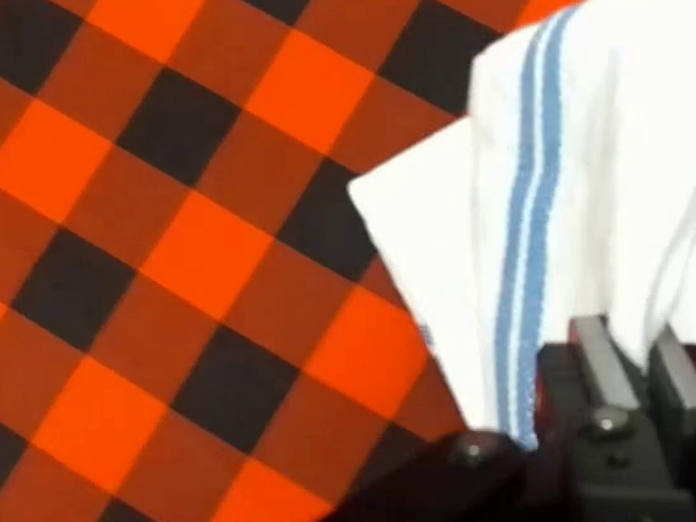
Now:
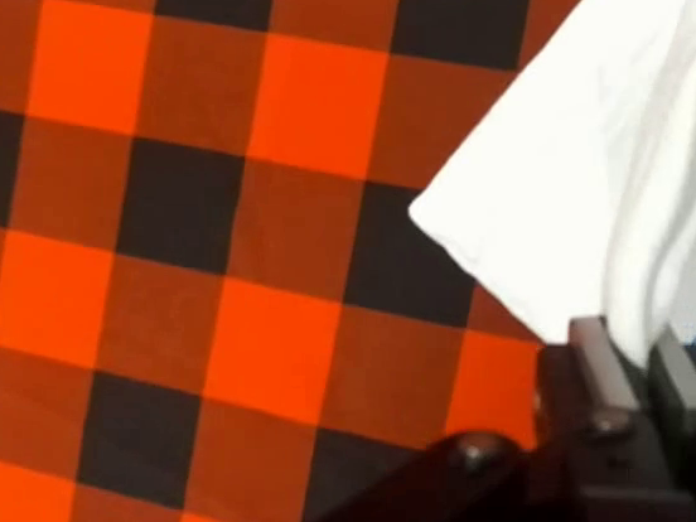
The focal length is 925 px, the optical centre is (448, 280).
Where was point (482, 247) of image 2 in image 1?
[396, 234]
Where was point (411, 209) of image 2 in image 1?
[355, 190]
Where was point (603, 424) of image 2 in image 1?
on the gripper
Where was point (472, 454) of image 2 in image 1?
on the gripper
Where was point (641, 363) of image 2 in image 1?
on the gripper
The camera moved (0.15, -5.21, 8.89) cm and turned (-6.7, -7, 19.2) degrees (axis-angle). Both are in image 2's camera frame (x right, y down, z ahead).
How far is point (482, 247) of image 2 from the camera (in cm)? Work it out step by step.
Match in image 1: (396, 234)
Lens distortion: small
Without the rotation = (396, 234) rotated by (6.7, 7, -19.2) degrees = (477, 127)
Parallax in y = 127 − 247 = -120 px
Pixels from centre = 127 − 280 = -153 px
Depth = (focal length × move down − pixels from centre × move ahead) / parallax = (925 × (-5.21) − (-153) × 8.89) / (-120) = (-4819.25 − (-1360.17)) / (-120) = -3459.08 / (-120) = 28.8 cm
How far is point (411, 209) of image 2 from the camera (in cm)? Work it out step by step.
Match in image 1: (355, 190)
Lens distortion: small
Without the rotation = (355, 190) rotated by (6.7, 7, -19.2) degrees = (423, 99)
Parallax in y = 99 − 209 = -110 px
Pixels from centre = 99 − 280 = -181 px
Depth = (focal length × move down − pixels from centre × move ahead) / parallax = (925 × (-5.21) − (-181) × 8.89) / (-110) = (-4819.25 − (-1609.09)) / (-110) = -3210.16 / (-110) = 29.2 cm
